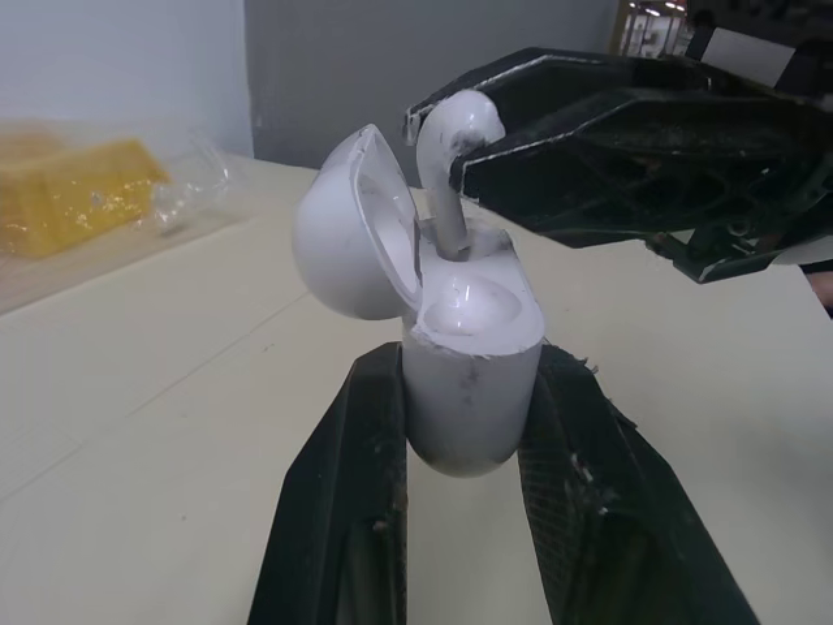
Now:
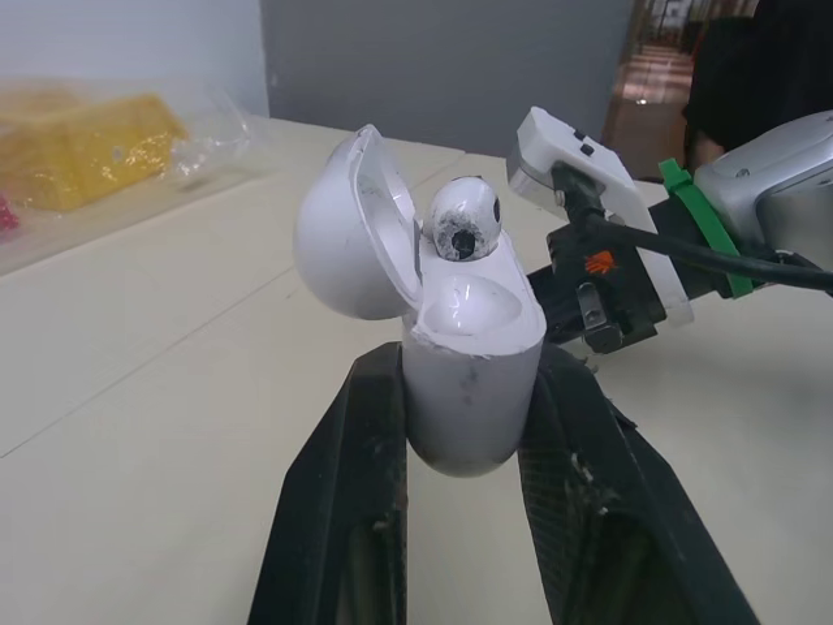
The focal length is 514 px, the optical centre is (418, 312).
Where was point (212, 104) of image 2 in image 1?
[194, 149]
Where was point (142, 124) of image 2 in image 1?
[121, 170]
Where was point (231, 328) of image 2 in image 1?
[203, 386]
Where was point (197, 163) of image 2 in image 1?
[175, 209]
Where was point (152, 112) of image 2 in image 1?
[132, 158]
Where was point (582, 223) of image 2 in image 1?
moved
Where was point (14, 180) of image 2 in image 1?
out of view
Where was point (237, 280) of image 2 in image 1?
[212, 333]
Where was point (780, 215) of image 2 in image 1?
moved
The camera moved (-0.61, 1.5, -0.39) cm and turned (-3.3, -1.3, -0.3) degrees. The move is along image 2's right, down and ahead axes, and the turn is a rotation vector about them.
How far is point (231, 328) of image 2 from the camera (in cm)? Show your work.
Same point in image 1: (203, 386)
Lens distortion: small
With the camera's turn undone = (203, 386) rotated by (3.3, 1.3, 0.3) degrees = (218, 354)
Disparity in y = 354 - 328 = 26 px
Pixels from centre = 354 - 312 = 42 px
Depth = (focal length * move down - pixels from centre * move ahead) / disparity = (514 * 1.5 - 42 * (-0.39)) / 26 = (771 - (-16.38)) / 26 = 787.38 / 26 = 30.3 cm
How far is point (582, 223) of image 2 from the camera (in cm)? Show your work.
Same point in image 1: it moved, so can't triangulate
Depth ~ 17.7 cm
